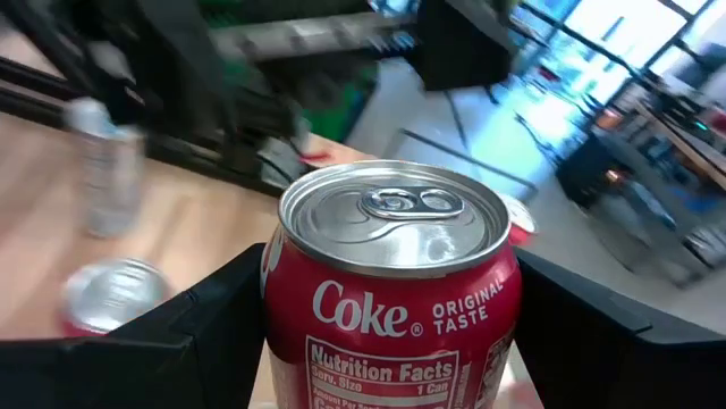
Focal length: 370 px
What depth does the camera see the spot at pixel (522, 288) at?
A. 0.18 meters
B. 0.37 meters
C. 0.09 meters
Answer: C.
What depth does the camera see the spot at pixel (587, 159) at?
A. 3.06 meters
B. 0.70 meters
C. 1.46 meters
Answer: A.
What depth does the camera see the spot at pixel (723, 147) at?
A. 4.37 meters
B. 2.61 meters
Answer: B.
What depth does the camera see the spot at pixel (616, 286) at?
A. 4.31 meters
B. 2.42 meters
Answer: B.
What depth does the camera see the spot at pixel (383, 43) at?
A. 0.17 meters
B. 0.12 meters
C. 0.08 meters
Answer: A.
